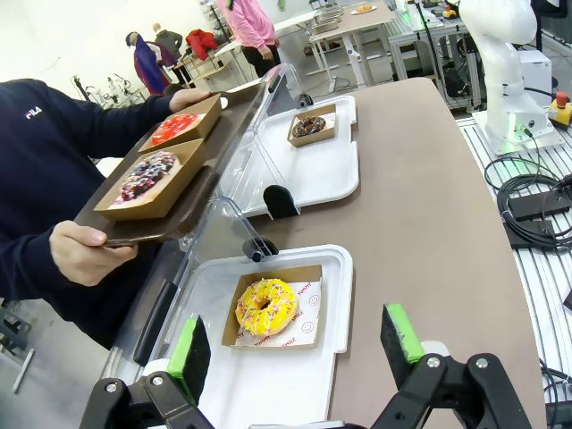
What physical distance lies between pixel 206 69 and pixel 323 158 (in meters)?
3.49

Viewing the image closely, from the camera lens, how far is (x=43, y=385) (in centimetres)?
173.9

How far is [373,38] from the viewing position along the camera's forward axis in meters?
3.39

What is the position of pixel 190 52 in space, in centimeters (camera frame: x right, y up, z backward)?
(-117.9, 208.0, -356.6)

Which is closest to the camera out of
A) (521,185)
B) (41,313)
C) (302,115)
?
(521,185)

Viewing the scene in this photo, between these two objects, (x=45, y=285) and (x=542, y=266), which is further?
(x=542, y=266)

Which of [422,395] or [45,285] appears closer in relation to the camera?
[422,395]

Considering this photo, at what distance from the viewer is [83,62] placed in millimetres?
3454

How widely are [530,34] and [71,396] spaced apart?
2777 mm

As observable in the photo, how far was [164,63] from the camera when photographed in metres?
3.43

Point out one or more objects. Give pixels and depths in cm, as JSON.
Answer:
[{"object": "white sheet", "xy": [304, 308], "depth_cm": 45.7}, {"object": "yellow sprinkled donut", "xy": [266, 307], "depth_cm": 47.5}]

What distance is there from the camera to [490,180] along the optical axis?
0.68 metres

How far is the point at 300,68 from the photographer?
361.2 cm

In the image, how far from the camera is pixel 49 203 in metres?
0.49

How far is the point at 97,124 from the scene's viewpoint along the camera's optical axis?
2.066ft

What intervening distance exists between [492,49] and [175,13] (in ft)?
13.06

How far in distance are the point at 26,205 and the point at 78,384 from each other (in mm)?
1889

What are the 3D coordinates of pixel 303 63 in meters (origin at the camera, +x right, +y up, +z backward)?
(0.220, 1.871, -3.585)
